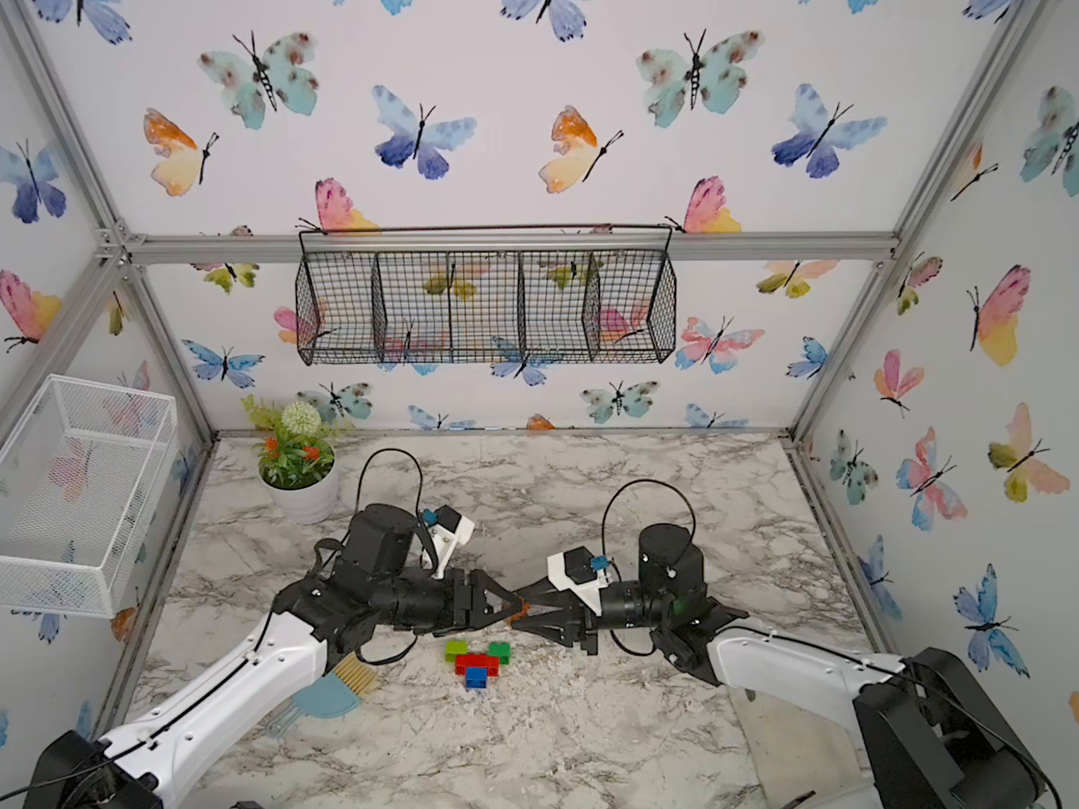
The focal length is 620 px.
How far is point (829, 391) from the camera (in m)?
1.166
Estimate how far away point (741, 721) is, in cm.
87.3
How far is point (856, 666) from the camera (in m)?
0.512
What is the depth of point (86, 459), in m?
0.919
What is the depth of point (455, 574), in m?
0.677
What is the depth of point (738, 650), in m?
0.610
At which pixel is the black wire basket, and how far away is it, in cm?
(501, 292), 99.1 cm
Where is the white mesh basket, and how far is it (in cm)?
(72, 493), 88.0 cm
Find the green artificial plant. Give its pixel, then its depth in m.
(296, 450), 0.993 m
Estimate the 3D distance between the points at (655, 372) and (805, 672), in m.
0.745
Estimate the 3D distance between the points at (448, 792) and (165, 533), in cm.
69.7
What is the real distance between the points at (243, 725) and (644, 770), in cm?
57.1
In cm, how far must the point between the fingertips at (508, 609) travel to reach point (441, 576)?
10.3
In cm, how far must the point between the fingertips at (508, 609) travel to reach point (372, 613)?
20.0
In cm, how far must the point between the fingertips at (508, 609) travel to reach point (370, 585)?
20.5
